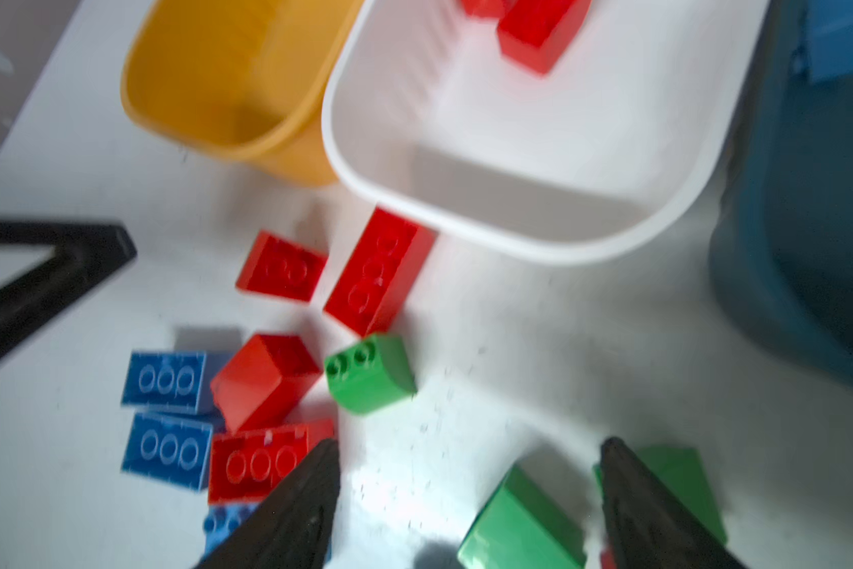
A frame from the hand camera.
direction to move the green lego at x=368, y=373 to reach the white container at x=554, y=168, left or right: right
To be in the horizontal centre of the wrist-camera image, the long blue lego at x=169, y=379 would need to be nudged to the right.
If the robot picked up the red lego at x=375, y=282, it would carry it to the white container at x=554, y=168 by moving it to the right in the frame.
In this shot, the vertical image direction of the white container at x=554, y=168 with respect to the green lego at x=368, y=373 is up.
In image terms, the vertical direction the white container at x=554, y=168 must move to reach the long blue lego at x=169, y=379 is down.
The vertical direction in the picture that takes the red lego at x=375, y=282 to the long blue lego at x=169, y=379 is down.
